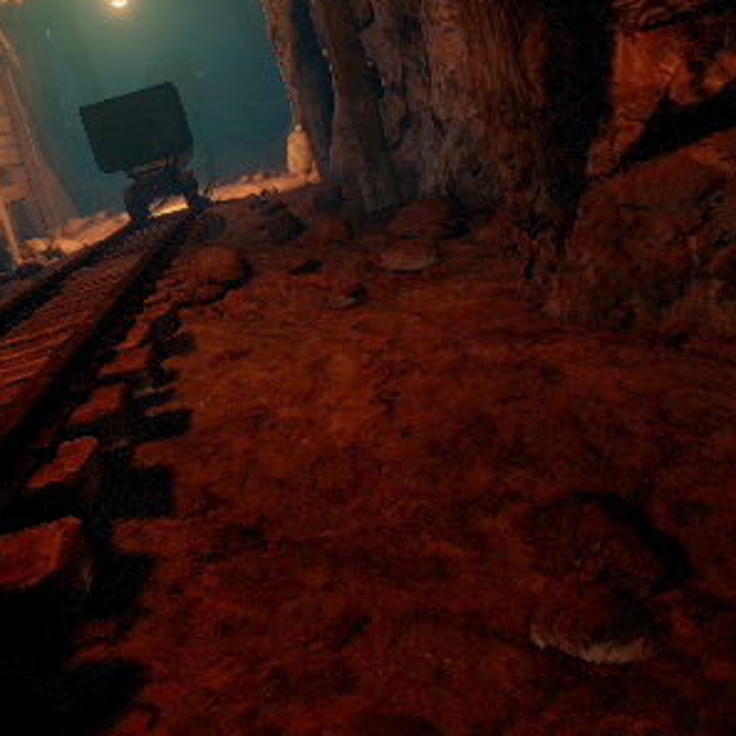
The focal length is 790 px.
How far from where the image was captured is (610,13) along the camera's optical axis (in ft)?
7.12

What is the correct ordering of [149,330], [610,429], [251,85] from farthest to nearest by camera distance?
1. [251,85]
2. [149,330]
3. [610,429]

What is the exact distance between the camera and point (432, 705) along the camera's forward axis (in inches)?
42.9

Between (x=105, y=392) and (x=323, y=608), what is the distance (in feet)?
3.12

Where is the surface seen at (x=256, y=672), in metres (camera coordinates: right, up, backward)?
(-0.18, -0.45, -1.26)

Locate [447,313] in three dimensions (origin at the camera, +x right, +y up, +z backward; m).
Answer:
(0.25, 0.19, -2.63)

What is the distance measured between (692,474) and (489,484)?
0.38m

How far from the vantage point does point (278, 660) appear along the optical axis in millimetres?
1285

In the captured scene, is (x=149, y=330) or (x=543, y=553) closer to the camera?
(x=543, y=553)

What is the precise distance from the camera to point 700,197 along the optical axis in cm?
205

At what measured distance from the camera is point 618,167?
2.21 metres

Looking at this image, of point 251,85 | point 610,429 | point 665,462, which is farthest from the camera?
point 251,85

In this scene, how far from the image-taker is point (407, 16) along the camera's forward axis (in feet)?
18.4

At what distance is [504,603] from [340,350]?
52.8 inches

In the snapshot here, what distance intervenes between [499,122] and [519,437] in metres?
1.04

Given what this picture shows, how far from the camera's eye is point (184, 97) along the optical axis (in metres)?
15.9

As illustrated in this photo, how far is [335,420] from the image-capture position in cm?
221

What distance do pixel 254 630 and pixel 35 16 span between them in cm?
1686

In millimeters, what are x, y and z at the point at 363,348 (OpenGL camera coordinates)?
(-26, 72, -2550)

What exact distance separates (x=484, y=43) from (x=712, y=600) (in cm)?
164

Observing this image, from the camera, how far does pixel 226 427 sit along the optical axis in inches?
92.5

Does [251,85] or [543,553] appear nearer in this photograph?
[543,553]

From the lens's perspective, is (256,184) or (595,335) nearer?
(595,335)
